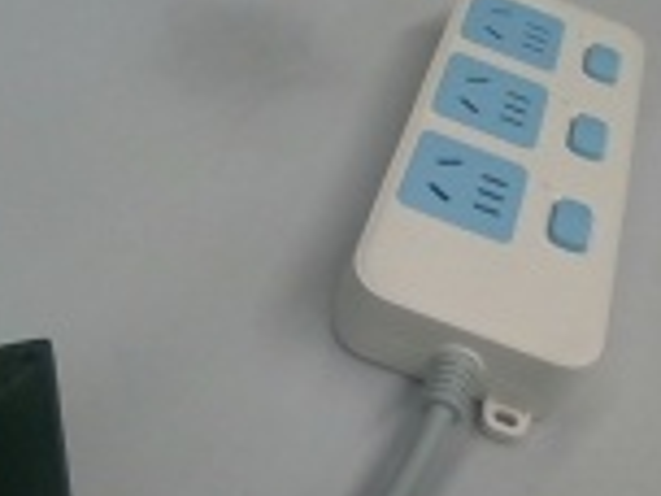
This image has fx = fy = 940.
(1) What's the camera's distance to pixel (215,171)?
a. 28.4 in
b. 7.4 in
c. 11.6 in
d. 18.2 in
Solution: c. 11.6 in
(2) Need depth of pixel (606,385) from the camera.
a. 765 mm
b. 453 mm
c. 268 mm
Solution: c. 268 mm
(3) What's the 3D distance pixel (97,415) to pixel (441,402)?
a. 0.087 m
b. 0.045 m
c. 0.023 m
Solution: a. 0.087 m
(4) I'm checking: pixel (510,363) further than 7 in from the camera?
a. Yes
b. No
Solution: a. Yes
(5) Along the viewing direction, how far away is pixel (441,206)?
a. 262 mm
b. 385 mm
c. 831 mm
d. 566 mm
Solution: a. 262 mm
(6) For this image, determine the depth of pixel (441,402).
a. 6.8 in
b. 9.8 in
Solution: b. 9.8 in
